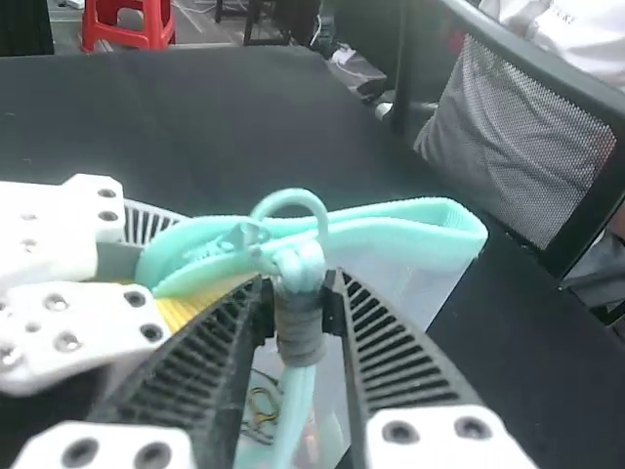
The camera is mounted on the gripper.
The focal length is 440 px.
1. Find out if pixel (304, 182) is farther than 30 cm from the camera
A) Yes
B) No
A
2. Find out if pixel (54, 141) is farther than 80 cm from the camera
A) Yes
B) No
B
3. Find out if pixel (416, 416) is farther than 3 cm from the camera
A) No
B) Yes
B
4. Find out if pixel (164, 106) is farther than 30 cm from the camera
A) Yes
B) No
A
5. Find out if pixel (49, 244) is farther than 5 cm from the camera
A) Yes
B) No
A
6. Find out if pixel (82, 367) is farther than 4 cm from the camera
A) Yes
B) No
A
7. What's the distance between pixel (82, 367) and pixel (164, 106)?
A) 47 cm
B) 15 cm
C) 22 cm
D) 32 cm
A
